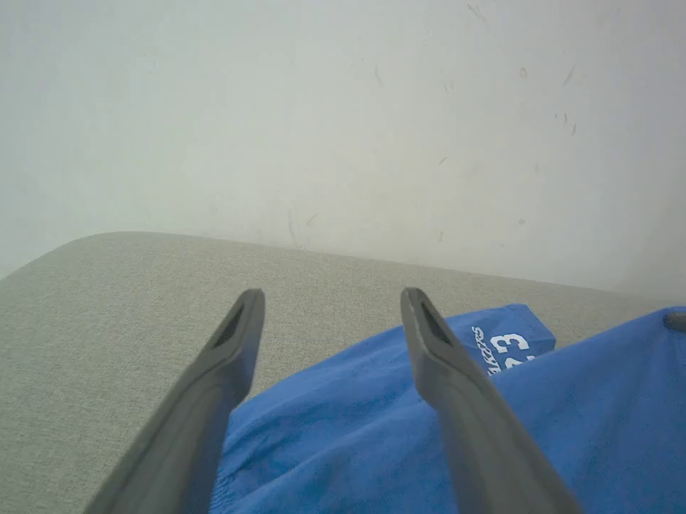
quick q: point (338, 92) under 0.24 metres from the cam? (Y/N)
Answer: N.
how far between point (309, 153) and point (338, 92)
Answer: 0.103 metres.
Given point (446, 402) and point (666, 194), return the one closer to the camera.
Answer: Point (446, 402).
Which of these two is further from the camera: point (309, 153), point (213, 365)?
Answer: Point (309, 153).
